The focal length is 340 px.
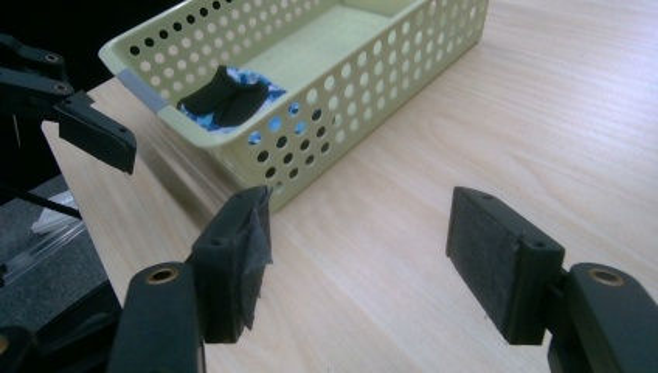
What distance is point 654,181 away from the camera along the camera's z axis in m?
0.203

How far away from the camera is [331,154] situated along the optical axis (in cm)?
25.1

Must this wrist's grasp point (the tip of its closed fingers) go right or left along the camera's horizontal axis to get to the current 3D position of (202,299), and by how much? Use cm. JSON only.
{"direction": "left", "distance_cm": 3.5}

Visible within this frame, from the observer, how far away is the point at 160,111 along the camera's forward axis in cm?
20.5

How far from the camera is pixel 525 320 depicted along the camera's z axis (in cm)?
7.2

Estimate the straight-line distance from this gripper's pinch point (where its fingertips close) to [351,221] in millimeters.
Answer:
118

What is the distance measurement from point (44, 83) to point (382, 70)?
19.5 centimetres

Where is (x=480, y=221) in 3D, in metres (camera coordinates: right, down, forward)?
(0.038, 0.009, 0.084)

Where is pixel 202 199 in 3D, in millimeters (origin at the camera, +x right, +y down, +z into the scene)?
(-100, 11, 268)

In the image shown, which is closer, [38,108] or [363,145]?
[38,108]

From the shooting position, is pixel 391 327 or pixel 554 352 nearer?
pixel 554 352

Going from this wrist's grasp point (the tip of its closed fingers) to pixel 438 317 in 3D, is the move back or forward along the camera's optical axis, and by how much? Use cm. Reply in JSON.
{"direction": "forward", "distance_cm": 6.8}

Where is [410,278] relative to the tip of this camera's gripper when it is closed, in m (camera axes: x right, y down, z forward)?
(0.039, 0.047, 0.084)

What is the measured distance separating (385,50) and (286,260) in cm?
15.6

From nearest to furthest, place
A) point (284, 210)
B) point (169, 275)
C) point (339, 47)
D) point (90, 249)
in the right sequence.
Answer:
point (169, 275), point (284, 210), point (339, 47), point (90, 249)

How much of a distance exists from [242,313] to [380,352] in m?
0.127

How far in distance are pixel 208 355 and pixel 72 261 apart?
1116 mm

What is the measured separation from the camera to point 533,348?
0.536 feet

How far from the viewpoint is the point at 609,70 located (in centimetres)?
26.6

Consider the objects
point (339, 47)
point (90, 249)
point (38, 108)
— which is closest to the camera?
point (38, 108)

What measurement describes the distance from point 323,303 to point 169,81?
27.1 centimetres

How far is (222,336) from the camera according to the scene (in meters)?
0.070

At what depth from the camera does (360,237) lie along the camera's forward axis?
0.220 metres

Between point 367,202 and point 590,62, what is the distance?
8.84 inches

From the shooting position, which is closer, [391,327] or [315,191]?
[391,327]

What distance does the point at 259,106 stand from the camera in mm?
275

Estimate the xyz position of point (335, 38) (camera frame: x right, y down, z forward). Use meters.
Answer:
(0.009, -0.166, 0.377)
